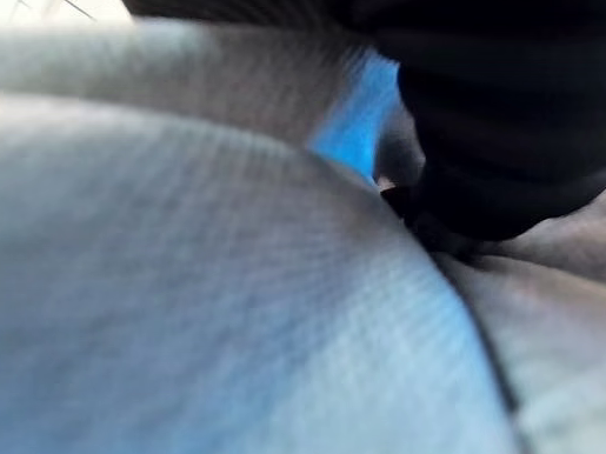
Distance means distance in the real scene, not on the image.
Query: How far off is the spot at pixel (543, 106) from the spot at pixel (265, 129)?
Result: Close to 4.7 centimetres.
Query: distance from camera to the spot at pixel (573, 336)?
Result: Roughly 6.6 centimetres.
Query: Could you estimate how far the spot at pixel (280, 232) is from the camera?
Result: Roughly 6.3 centimetres from the viewpoint.
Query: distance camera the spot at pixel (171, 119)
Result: Looks like 6.2 centimetres.
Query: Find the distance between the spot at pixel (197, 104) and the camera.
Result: I'd say 6.6 centimetres.
